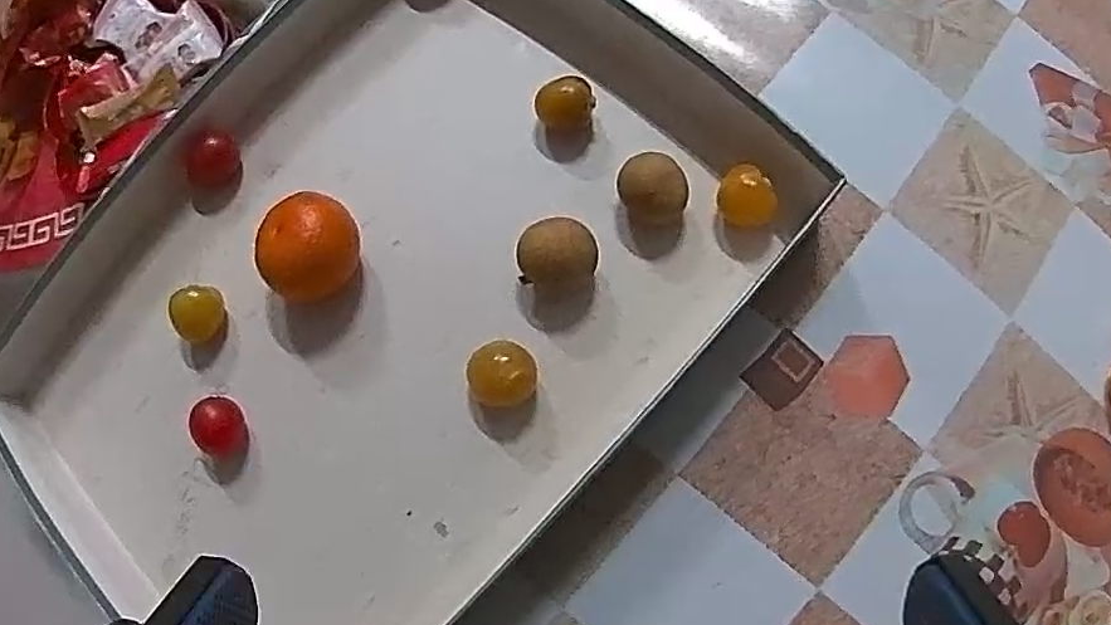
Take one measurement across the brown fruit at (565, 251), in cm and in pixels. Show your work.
Real size ≈ 2.7 cm
Edge pixels: (516, 251), (598, 251)
Size in pixels = 598 - 516 = 82 px
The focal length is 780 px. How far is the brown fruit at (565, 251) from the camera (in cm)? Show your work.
Depth = focal length * real size / size in pixels = 780 * 2.7 / 82 = 25.7 cm
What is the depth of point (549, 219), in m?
0.26
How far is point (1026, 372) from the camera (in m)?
0.26
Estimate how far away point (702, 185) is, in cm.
28.0
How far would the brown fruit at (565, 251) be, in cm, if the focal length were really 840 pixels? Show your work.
Depth = focal length * real size / size in pixels = 840 * 2.7 / 82 = 27.7 cm
